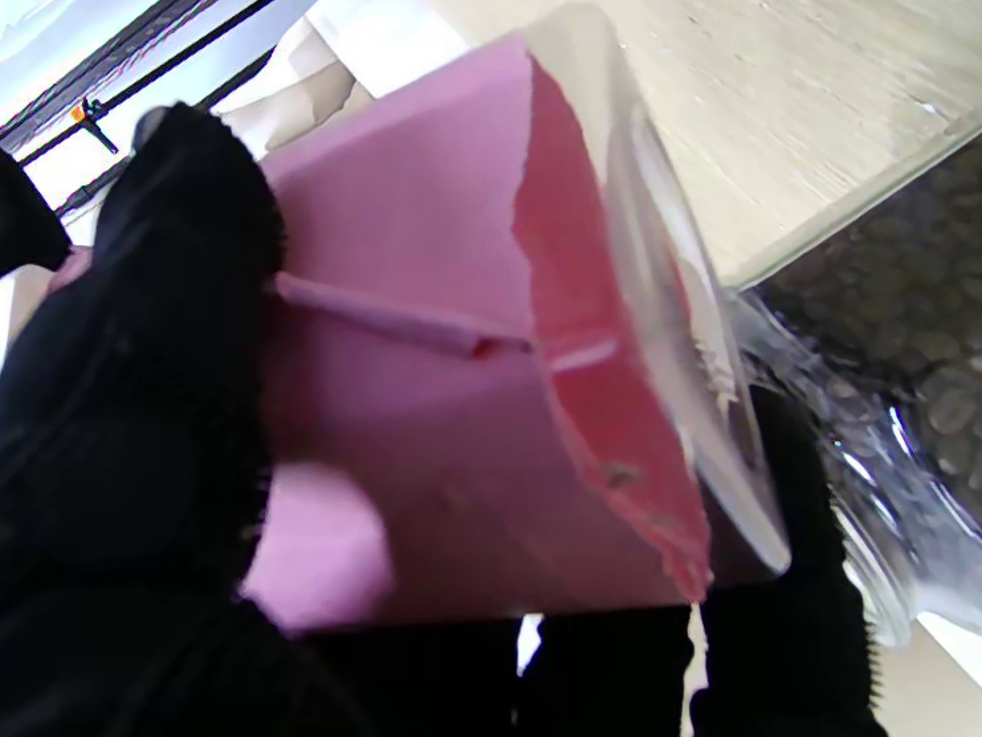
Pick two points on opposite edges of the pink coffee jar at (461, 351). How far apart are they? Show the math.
Physical span ≈ 7.1 cm
Edge pixels: (395, 90), (529, 613)
Apparent span = √((529 − 395)² + (613 − 90)²) = 540 px
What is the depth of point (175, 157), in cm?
8.1
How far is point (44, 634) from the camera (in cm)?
5.2
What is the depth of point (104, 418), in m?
0.061
